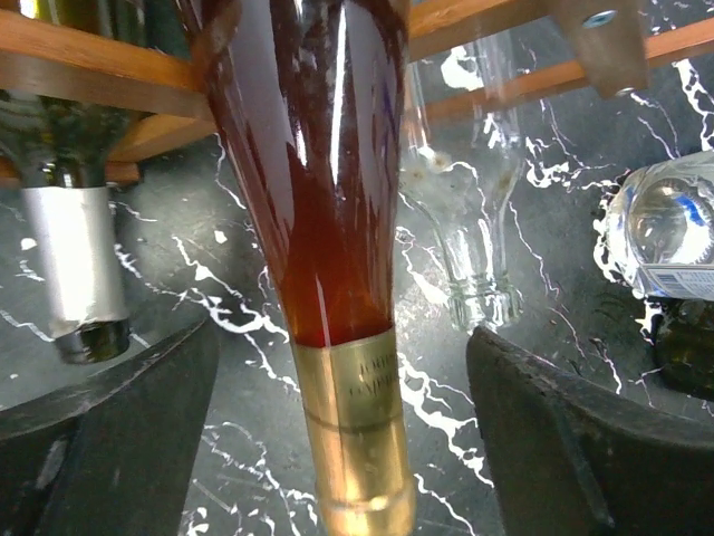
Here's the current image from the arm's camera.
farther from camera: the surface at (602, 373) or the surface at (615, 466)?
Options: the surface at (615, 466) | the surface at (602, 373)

the surface at (602, 373)

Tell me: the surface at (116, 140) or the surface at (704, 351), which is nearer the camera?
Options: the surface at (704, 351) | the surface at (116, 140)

the surface at (116, 140)

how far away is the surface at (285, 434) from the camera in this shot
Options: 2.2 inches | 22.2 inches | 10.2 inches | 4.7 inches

10.2 inches

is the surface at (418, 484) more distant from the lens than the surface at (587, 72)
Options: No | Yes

Yes

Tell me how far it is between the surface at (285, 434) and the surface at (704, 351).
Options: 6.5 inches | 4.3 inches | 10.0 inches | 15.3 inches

10.0 inches

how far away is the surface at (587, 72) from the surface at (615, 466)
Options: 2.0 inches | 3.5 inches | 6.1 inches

6.1 inches

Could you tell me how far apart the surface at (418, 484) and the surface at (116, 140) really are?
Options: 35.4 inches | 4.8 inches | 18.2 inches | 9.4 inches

9.4 inches

